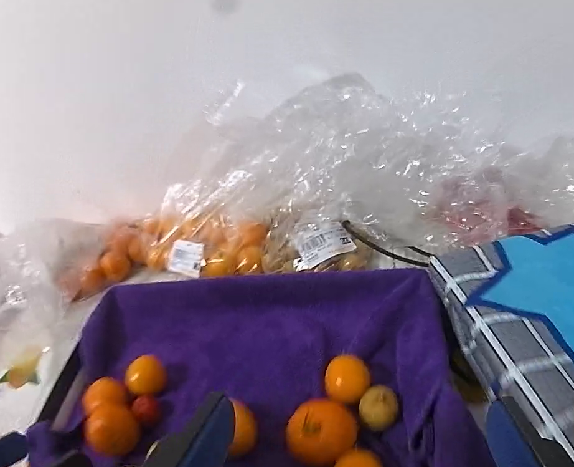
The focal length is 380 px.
In this image, the depth of pixel x=302, y=323 is roughly 32.3 cm.
The distance separating pixel x=438, y=271 and pixel x=223, y=184 is roughly 27.9 cm.
The depth of pixel x=126, y=309 is 37.7 cm.
The camera depth at pixel x=223, y=184 is 45.6 cm.
The image puts pixel x=573, y=27 at a depth of 30.2 cm.
From the viewpoint of this photo, pixel x=183, y=267 is 42.7 cm away.
Relative to the camera, pixel x=438, y=271 sits at a depth of 27.3 cm.
Pixel x=482, y=179 sits 36.3 cm from the camera.
